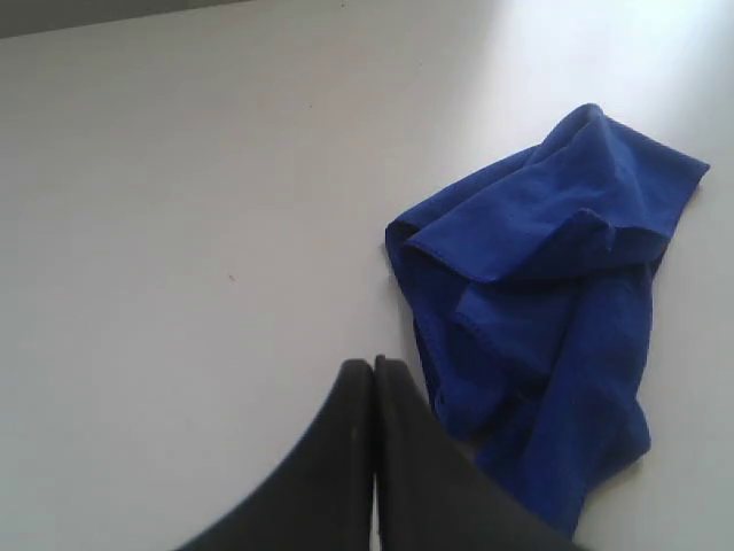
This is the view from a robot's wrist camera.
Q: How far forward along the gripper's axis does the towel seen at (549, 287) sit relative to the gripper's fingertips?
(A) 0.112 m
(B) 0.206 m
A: B
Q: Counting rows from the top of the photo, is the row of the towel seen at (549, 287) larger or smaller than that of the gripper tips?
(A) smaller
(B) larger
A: A
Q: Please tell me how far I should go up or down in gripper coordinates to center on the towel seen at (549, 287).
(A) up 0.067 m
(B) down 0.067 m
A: B
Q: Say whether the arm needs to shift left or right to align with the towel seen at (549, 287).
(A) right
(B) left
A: A
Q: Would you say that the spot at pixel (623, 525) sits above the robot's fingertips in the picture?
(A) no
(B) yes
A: A
